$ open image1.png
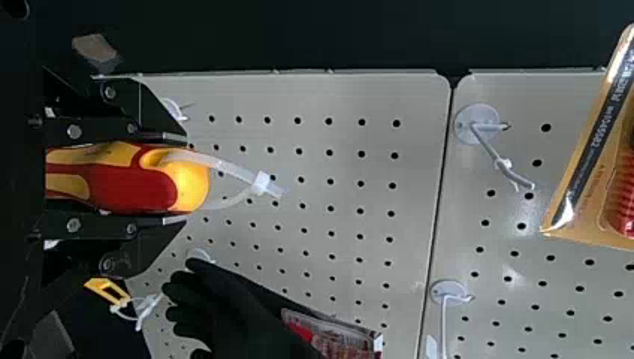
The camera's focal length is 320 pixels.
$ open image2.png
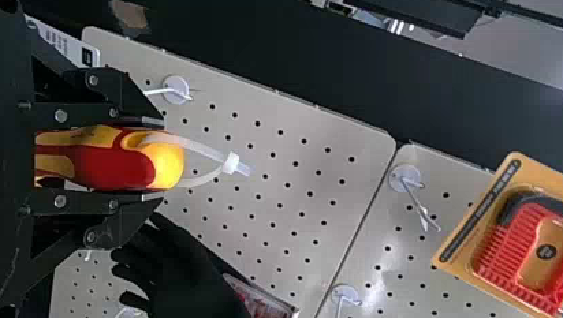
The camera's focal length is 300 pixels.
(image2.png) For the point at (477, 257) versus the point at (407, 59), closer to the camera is the point at (477, 257).
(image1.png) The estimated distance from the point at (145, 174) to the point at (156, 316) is 438 millimeters.
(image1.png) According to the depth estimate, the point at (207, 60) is 321 millimeters from the camera.
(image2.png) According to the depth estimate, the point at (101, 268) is 451 millimeters from the camera.
